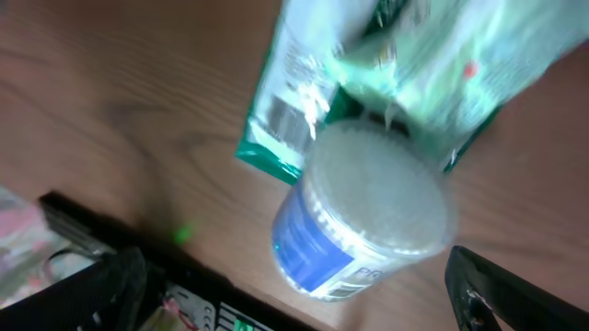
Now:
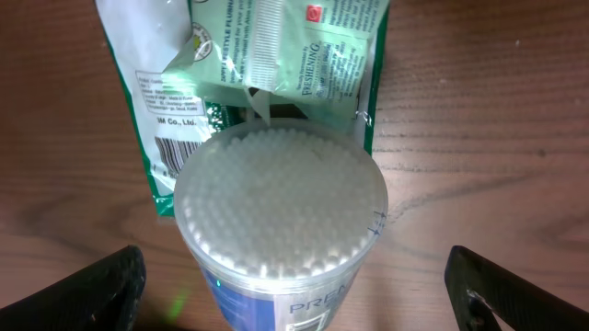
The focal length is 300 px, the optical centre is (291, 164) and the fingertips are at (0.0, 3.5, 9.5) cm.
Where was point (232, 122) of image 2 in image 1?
[348, 114]
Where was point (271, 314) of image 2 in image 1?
[340, 268]
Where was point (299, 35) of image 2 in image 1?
[452, 81]
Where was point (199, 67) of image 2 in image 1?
[368, 71]
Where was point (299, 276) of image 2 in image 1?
[382, 249]
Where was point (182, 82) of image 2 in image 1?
[342, 72]
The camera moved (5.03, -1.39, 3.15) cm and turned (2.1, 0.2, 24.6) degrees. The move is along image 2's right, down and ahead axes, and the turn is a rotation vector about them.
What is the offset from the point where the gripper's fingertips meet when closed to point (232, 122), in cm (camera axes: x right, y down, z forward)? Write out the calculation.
Match in image 1: (348, 114)
Lens distortion: small
Corrected for the turn = (348, 114) rotated by (-2.1, -0.2, -24.6) degrees = (323, 106)
Disparity in x = 323 − 232 = 91 px
Pixels from centre = 323 − 291 = 32 px
Depth = (focal length × move right − pixels from centre × move ahead) ÷ disparity = (300 × 5.03 − 32 × 3.15) ÷ 91 = (1509 − 100.8) ÷ 91 = 1408.2 ÷ 91 = 15.5 cm
Right of the camera = (x − centre x) × depth ÷ focal length = (232 − 291) × 15.5 ÷ 300 = -3.0 cm
Down from the camera = (y − centre y) × depth ÷ focal length = (122 − 164) × 15.5 ÷ 300 = -2.2 cm
Offset = (right, down, depth) − fingertips = (-3.0, -2.2, 15.5) − (0.0, 3.5, 9.5) = (-3.0, -5.7, 6.0) cm
Would closing now pinch that exact spot? no
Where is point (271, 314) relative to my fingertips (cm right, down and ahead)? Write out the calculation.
Match in image 1: (340, 268)
Lens distortion: small
Corrected for the turn = (340, 268) rotated by (-2.1, -0.2, -24.6) degrees = (381, 250)
Disparity in x = 381 − 271 = 110 px
Pixels from centre = 381 − 291 = 90 px
Depth = (focal length × move right − pixels from centre × move ahead) ÷ disparity = (300 × 5.03 − 90 × 3.15) ÷ 110 = (1509 − 283.5) ÷ 110 = 1225.5 ÷ 110 = 11.1 cm
Right of the camera = (x − centre x) × depth ÷ focal length = (271 − 291) × 11.1 ÷ 300 = -0.7 cm
Down from the camera = (y − centre y) × depth ÷ focal length = (314 − 164) × 11.1 ÷ 300 = 5.5 cm
Offset = (right, down, depth) − fingertips = (-0.7, 5.5, 11.1) − (0.0, 3.5, 9.5) = (-0.7, 2.0, 1.6) cm
Would closing now pinch that exact spot? no
